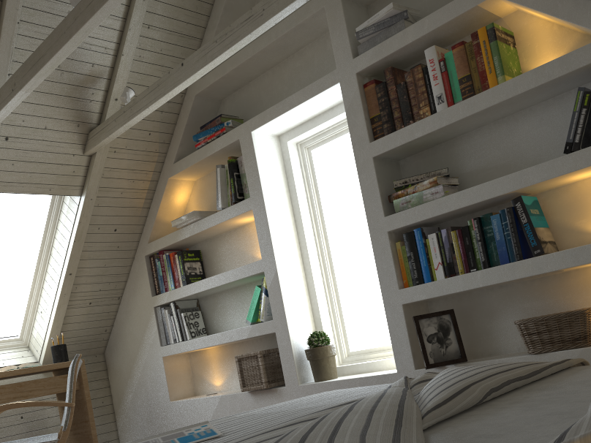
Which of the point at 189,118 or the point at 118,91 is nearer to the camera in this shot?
the point at 118,91

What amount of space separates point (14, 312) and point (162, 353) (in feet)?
3.31

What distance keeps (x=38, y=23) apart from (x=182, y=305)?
1719 mm

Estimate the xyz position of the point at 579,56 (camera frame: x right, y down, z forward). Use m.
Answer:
(0.96, -0.55, 2.31)

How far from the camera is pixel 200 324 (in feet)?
12.8

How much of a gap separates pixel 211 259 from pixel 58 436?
1379 millimetres

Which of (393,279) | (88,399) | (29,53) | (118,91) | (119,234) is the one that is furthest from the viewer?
(119,234)

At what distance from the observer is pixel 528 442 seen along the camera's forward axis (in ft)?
2.92

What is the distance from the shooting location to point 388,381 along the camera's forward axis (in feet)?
9.16

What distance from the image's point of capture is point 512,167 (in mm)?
2660

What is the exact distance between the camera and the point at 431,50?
2737mm

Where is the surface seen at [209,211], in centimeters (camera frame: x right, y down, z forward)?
(-50, -5, 374)

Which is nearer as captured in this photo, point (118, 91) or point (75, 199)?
point (118, 91)

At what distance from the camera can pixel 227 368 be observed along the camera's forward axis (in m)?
3.83

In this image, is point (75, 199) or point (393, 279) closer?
point (393, 279)

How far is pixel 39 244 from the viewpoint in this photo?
393 centimetres

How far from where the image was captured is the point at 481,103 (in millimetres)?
2541

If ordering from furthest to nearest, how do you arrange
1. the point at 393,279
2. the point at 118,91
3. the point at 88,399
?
the point at 88,399, the point at 118,91, the point at 393,279

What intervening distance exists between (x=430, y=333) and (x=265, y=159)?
1328 millimetres

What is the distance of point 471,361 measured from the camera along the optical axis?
2.59 m

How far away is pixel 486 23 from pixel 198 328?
227cm

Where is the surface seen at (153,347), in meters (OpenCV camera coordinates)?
(-0.90, 0.80, 4.01)

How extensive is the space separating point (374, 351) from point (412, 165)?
95 centimetres
